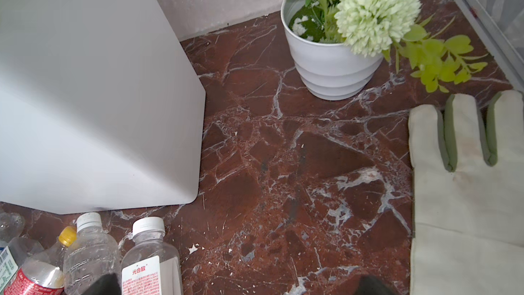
The gripper lines up with the white work glove by moving to the right.
Sliding the white work glove over to the potted plant would move it in the image in this vertical direction: up.
Horizontally, the gripper falls on this side of the white cap @ column 148, row 223 in the photo: right
Which way the potted plant moves to reach the white cap @ column 148, row 223, left or right in the image: left.
Toward the white cap @ column 148, row 223, the potted plant must move in the image in this vertical direction: down.
toward the white cap @ column 148, row 223, the camera-relative depth direction for the potted plant: farther
